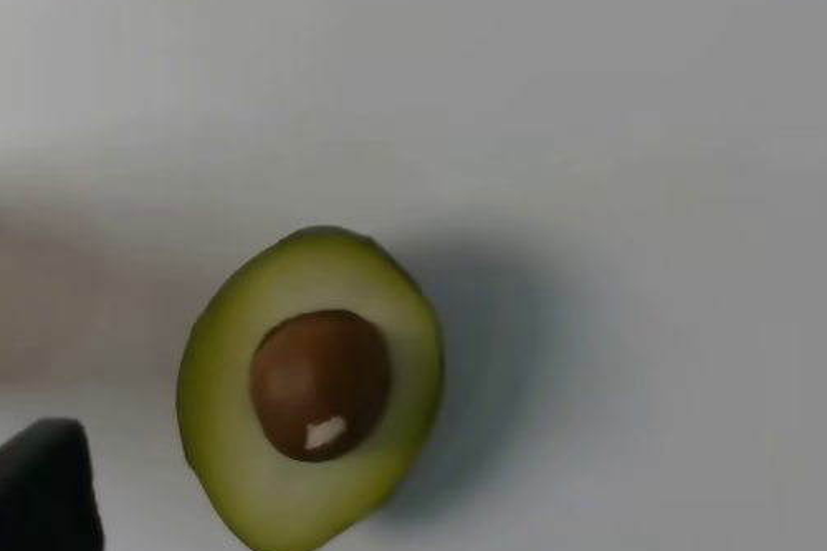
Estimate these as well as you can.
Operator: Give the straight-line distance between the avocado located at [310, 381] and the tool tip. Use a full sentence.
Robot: Right now, the avocado located at [310, 381] is 12.5 centimeters from the gripper tips.
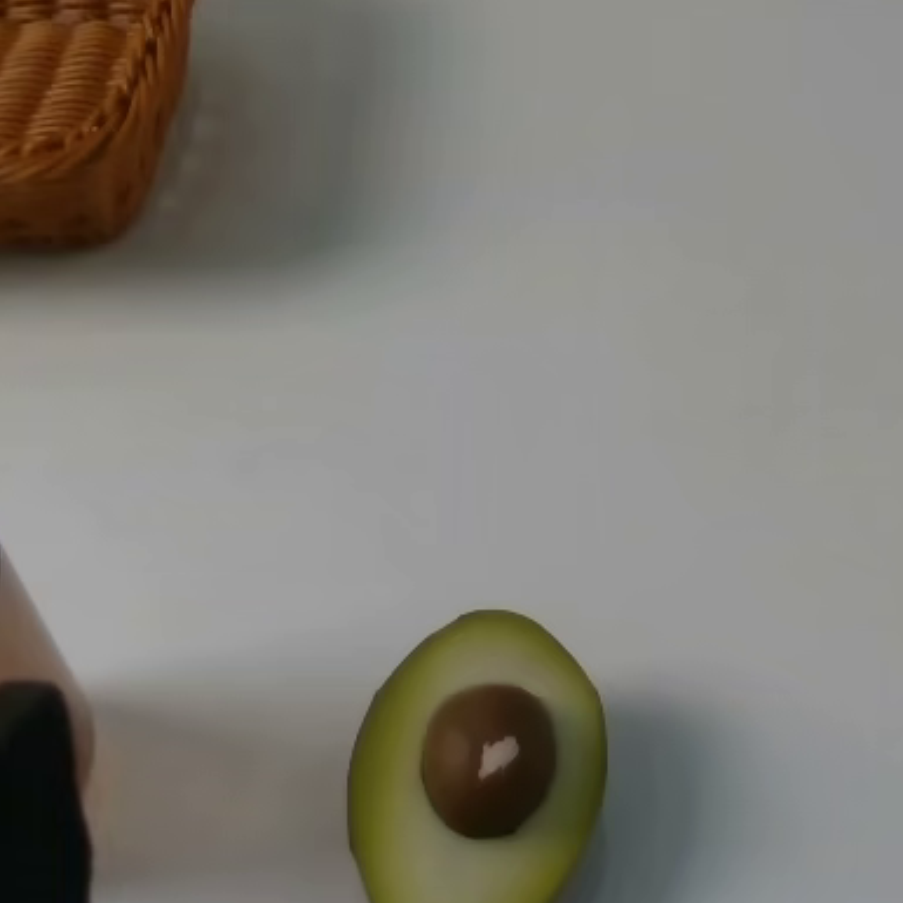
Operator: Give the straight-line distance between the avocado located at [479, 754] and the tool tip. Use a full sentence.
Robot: Right now, the avocado located at [479, 754] is 23.8 centimeters from the gripper tips.
